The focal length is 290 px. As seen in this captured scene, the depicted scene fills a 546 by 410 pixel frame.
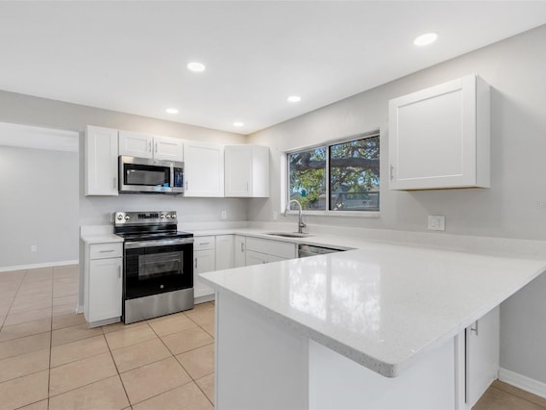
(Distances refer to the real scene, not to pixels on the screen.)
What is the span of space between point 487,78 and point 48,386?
3690 mm

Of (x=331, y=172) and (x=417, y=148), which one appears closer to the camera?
(x=417, y=148)

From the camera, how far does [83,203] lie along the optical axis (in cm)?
325

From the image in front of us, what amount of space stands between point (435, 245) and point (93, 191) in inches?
131

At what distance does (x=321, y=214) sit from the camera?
3424 millimetres

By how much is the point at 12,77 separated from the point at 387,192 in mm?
3532

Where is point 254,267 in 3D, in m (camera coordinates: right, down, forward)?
(-0.09, 0.31, 1.45)

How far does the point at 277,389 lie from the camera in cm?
94

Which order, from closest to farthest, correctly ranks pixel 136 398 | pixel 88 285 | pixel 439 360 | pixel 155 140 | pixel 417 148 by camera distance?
pixel 439 360 → pixel 136 398 → pixel 417 148 → pixel 88 285 → pixel 155 140

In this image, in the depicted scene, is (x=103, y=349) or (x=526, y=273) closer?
(x=526, y=273)

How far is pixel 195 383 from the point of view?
1.97 meters

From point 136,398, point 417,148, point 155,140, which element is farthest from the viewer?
point 155,140

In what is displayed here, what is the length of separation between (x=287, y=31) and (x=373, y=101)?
4.15 ft

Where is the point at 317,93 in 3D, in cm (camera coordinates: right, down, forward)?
(45, -113, 300)

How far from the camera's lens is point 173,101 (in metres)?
3.15

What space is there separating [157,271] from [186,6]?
2.49 metres

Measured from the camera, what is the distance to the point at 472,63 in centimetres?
221

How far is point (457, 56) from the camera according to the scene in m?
2.28

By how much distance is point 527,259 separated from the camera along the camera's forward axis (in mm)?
1850

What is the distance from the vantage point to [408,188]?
2.29 meters

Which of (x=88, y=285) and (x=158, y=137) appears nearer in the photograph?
(x=88, y=285)

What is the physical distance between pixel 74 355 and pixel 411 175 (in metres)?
2.99

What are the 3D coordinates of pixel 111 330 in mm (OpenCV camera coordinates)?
(-1568, 1212, 2774)
